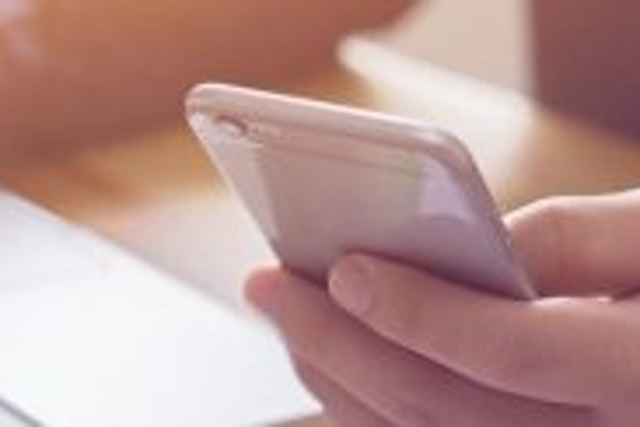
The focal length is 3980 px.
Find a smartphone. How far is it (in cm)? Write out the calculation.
Location: (354, 187)
Edge pixels: (190, 117), (533, 292)
Span in pixels = sqrt((533 - 190)**2 + (292 - 117)**2) = 385 px
Actual span ~ 10.5 cm
Depth = focal length * actual span / span in pixels = 3980 * 10.5 / 385 = 108.5 cm
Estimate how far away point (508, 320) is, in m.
1.09
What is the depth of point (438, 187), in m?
1.05
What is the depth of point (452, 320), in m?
1.09
